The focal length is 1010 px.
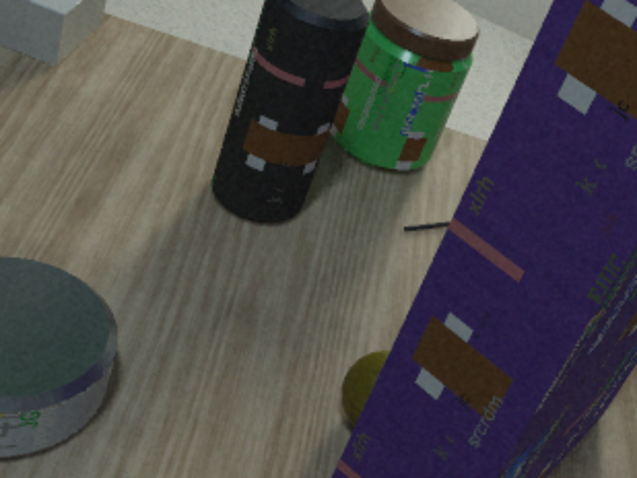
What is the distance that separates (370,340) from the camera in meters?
0.53

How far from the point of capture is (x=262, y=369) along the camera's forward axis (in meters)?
0.50

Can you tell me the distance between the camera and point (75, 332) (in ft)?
1.44

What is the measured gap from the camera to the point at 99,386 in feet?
1.43

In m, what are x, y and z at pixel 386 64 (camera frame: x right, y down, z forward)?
(0.041, -0.105, 0.609)

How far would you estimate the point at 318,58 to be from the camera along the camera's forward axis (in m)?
0.51

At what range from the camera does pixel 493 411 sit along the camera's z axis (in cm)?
33.3

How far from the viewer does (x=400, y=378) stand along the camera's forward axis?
356mm

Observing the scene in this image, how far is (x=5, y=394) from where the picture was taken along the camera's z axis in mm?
408

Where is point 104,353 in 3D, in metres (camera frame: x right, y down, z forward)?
(-0.085, 0.046, 0.436)

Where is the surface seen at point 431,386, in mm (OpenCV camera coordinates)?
(39, 50, 347)

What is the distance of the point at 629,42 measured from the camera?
25.8cm
